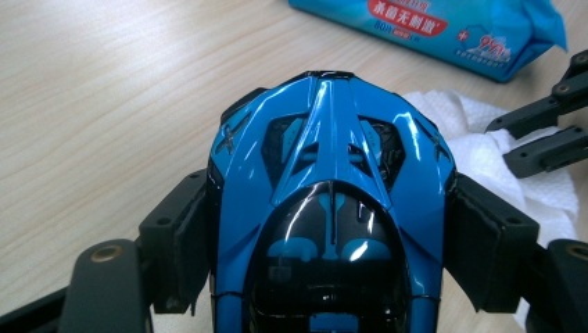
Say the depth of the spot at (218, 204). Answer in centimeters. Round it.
Roughly 7 cm.
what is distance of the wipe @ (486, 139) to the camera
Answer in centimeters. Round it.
17 cm from the camera.
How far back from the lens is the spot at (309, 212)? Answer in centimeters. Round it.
7 cm from the camera.
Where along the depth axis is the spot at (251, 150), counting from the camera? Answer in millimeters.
I'd say 72 mm.
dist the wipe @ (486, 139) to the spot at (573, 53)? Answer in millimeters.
Estimated: 191 mm.
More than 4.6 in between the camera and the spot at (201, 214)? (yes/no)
No.
